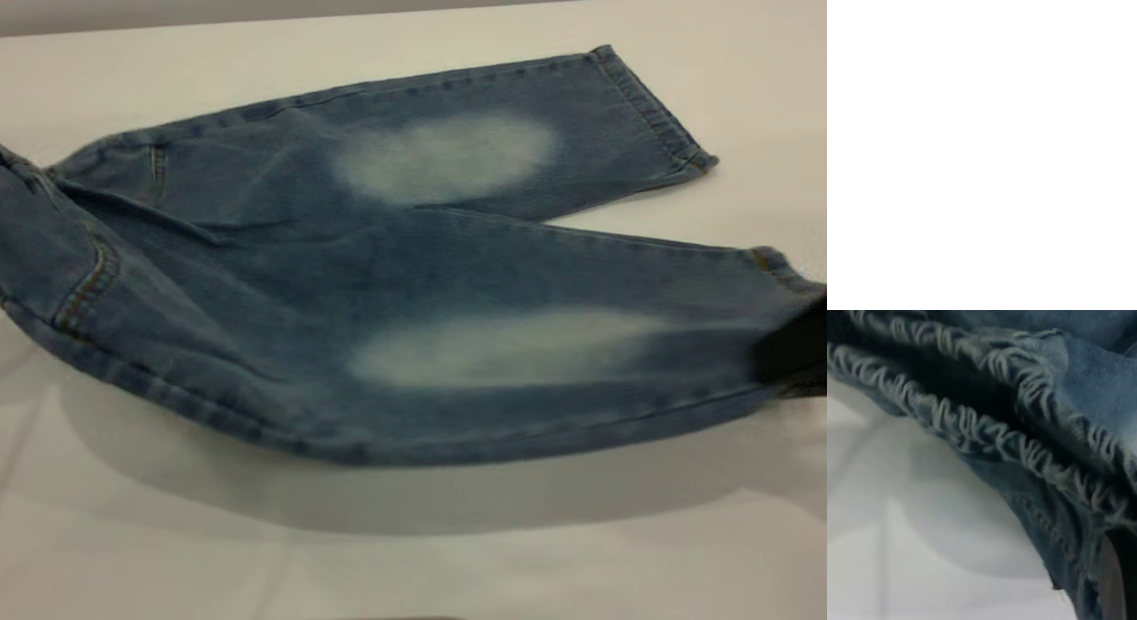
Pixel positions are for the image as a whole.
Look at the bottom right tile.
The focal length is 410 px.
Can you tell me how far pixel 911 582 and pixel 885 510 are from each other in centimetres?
4.6

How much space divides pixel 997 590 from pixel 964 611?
0.025m

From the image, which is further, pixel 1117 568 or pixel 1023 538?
pixel 1023 538

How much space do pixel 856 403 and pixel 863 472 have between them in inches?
1.34

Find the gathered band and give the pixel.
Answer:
(988, 435)

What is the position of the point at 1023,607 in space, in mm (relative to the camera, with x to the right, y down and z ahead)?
(28, 95, 279)

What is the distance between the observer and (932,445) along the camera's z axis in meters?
0.223

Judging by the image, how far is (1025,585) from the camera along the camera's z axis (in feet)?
0.903

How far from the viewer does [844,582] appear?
0.213 meters

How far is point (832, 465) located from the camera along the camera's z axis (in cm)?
20.0

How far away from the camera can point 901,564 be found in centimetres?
22.7

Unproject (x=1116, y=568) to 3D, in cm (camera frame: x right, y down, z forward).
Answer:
(3.4, 2.6, 10.6)

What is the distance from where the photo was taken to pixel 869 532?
0.706ft

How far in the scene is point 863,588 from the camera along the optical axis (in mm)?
219

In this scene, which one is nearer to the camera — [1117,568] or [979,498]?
[1117,568]

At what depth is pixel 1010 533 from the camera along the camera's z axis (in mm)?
260
